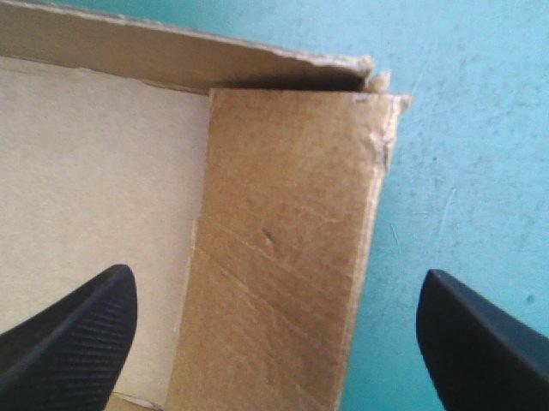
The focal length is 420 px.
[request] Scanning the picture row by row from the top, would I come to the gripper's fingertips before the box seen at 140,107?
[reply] No.
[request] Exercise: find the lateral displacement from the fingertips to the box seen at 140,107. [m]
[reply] Lining my fingers up with the box seen at 140,107 takes a sideways move of 0.073 meters to the left.
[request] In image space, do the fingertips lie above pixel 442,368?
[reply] Yes.
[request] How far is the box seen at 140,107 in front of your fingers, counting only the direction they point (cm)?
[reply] Depth-wise, along the approach, the box seen at 140,107 lies in front of the fingers by 12.5 centimeters.
